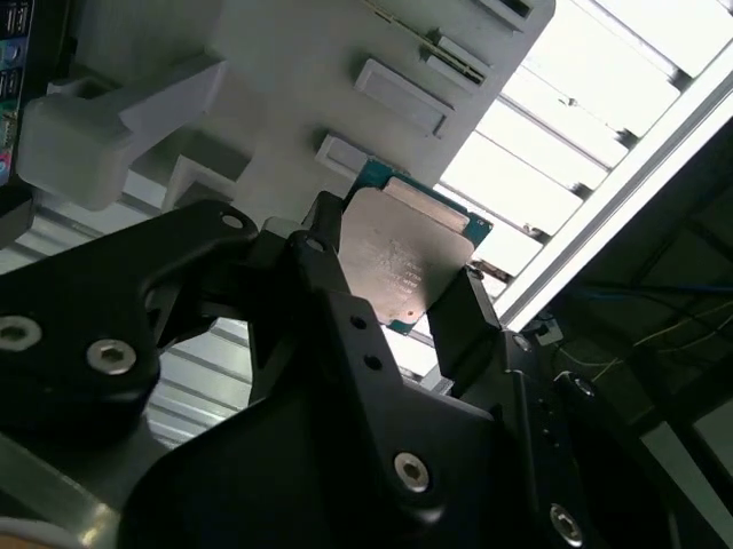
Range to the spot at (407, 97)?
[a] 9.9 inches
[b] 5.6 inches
[a]
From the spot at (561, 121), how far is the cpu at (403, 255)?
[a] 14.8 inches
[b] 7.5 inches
[b]
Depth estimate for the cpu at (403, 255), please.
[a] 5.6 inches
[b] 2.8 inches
[a]
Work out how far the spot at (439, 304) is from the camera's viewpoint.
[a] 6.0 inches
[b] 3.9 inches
[a]
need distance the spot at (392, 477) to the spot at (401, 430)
0.4 inches.
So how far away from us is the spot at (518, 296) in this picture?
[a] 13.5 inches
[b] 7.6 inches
[a]
